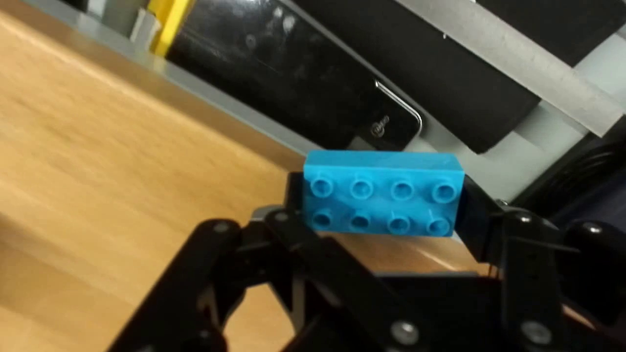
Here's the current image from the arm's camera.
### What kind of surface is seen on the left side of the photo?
It is a light brown wooden surface.

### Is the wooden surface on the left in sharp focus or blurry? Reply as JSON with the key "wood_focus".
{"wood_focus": "blurry"}

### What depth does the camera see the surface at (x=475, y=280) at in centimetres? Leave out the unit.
9.4

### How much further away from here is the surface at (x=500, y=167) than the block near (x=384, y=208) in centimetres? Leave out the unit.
19.8

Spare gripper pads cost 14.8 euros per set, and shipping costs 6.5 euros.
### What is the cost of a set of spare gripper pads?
14.8 euros

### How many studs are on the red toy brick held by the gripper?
The brick is blue, with eight studs.

